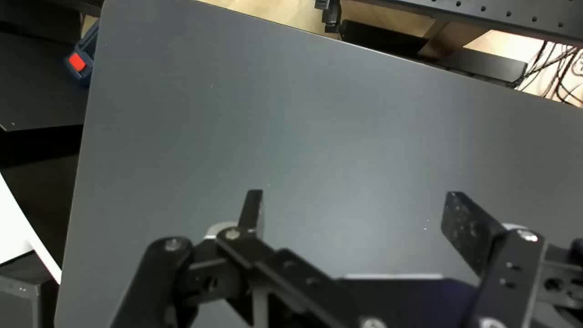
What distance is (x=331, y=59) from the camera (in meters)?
0.470

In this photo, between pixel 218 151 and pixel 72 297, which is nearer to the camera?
pixel 218 151

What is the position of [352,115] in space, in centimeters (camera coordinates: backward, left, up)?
(-47.6, -8.4, 7.2)

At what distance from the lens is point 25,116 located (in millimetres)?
1035

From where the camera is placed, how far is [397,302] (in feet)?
0.285

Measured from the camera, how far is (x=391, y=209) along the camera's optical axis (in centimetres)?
48.8

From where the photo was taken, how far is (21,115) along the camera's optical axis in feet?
3.359

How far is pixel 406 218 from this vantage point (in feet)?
1.594

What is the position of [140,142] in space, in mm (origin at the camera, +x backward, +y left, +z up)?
(-553, 253, 38)

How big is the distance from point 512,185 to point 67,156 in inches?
54.16

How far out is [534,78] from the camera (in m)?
1.107

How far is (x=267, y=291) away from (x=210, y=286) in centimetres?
3.1

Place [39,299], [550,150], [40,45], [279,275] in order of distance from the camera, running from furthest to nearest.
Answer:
[40,45] > [39,299] > [550,150] > [279,275]

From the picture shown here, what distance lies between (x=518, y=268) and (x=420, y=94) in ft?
1.310

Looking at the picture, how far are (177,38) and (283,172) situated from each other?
0.260 m

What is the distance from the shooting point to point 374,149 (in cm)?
47.8

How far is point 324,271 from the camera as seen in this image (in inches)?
20.75

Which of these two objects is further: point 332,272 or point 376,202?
point 332,272

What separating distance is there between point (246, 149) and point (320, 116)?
0.125m

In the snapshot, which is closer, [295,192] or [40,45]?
[295,192]

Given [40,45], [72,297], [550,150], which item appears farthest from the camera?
[40,45]

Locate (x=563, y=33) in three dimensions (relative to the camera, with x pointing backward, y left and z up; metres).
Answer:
(-0.462, -0.373, 0.183)

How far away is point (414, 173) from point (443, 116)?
0.283 feet
